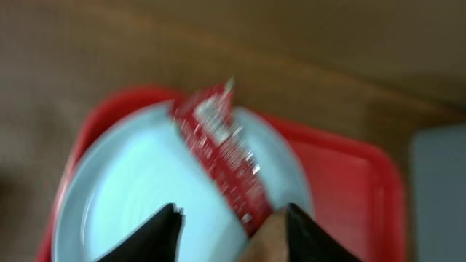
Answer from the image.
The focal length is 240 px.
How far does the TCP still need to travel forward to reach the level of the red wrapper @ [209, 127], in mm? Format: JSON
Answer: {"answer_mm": 90}
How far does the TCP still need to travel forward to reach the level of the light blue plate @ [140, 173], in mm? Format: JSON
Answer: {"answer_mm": 71}
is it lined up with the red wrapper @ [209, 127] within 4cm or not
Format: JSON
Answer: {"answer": true}
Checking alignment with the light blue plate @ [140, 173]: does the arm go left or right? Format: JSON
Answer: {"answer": "left"}
